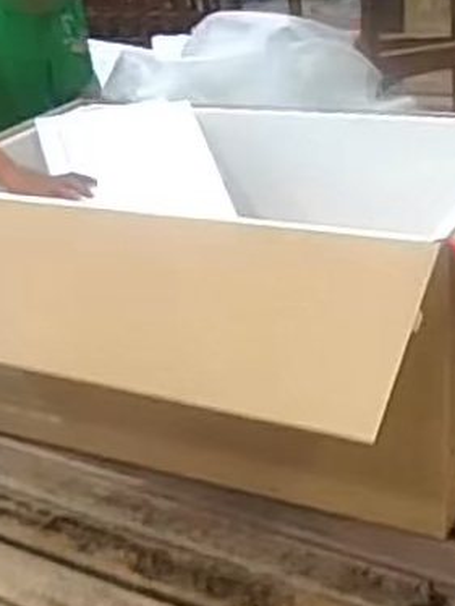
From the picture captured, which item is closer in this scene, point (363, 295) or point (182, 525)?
point (363, 295)

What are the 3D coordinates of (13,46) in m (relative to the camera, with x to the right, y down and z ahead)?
(-0.442, -0.532, 2.005)

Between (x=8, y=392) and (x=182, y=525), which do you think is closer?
(x=182, y=525)

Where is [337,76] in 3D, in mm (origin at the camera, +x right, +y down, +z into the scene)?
(242, -495, 2111)

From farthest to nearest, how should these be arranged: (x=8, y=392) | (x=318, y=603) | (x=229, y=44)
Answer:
(x=229, y=44) → (x=8, y=392) → (x=318, y=603)

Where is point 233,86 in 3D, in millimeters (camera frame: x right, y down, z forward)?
(15, -470, 2096)

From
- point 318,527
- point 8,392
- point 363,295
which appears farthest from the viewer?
point 8,392

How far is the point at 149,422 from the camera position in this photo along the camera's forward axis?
1.614m

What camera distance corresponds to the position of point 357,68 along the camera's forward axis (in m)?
2.117

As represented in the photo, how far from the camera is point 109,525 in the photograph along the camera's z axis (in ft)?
5.010

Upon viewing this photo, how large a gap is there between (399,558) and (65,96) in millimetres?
1267

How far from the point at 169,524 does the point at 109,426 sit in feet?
0.672

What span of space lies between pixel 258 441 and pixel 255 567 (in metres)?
0.225

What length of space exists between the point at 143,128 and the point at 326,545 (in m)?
0.906

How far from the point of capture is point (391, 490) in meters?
1.435

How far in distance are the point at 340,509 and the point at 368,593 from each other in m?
0.168

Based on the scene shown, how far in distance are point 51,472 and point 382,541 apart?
0.584 meters

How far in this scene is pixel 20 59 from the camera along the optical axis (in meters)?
2.029

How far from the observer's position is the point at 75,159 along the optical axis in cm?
185.3

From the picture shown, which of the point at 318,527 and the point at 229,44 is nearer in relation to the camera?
the point at 318,527

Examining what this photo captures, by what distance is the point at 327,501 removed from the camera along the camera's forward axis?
148.6 centimetres

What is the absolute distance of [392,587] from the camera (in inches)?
52.56

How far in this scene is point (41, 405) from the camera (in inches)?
63.86
